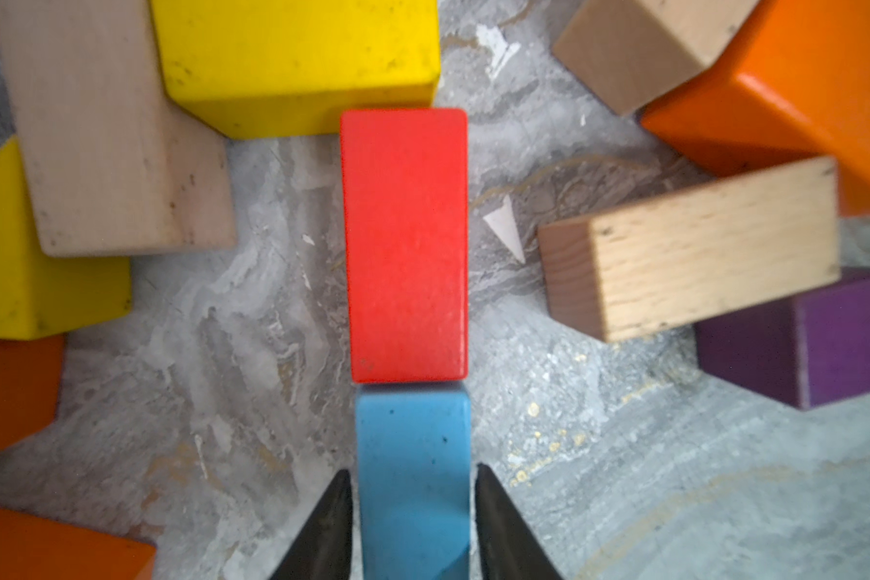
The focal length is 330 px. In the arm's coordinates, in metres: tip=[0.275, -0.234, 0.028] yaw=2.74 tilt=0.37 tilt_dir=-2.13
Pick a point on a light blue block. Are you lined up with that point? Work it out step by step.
Light blue block: pixel (411, 431)
Going straight down, the gripper lands at: (413, 480)
Gap right in the image ≈ -0.001 m
Gap up in the image ≈ 0.021 m
Image right, in the arm's axes = (cos(yaw), sin(yaw)) = (cos(2.74), sin(2.74)) = (-0.920, 0.391)
Image up, in the arm's axes = (-sin(yaw), cos(yaw)) = (-0.391, -0.920)
Move = gap right × image right + gap up × image up = -0.001 × (-0.920, 0.391) + 0.021 × (-0.391, -0.920) = (-0.007, -0.020) m
Goal = tip + move = (0.275, -0.234) + (-0.007, -0.020) = (0.268, -0.254) m
Distance to move = √((-0.007)² + (-0.020)²) = 0.021 m
Lined up (within 0.02 m)? 0.021 ≥ 0.02, so no
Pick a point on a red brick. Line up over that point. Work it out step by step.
Red brick: pixel (404, 245)
Going straight down, the gripper lands at: (413, 480)
Gap right in the image ≈ -0.003 m
Gap up in the image ≈ 0.063 m
Image right, in the arm's axes = (cos(yaw), sin(yaw)) = (cos(2.74), sin(2.74)) = (-0.920, 0.391)
Image up, in the arm's axes = (-sin(yaw), cos(yaw)) = (-0.391, -0.920)
Move = gap right × image right + gap up × image up = -0.003 × (-0.920, 0.391) + 0.063 × (-0.391, -0.920) = (-0.022, -0.059) m
Goal = tip + move = (0.275, -0.234) + (-0.022, -0.059) = (0.253, -0.293) m
Distance to move = √((-0.022)² + (-0.059)²) = 0.063 m
Lined up before the move (within 0.02 m)? 0.063 ≥ 0.02, so no
